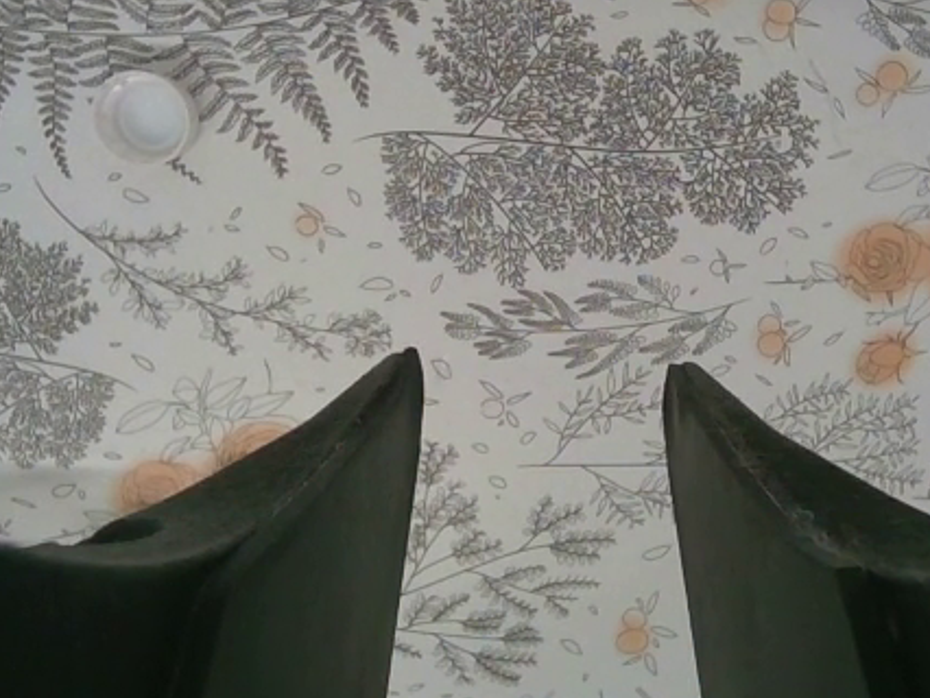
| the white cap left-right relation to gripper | left |
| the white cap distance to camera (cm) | 28 |
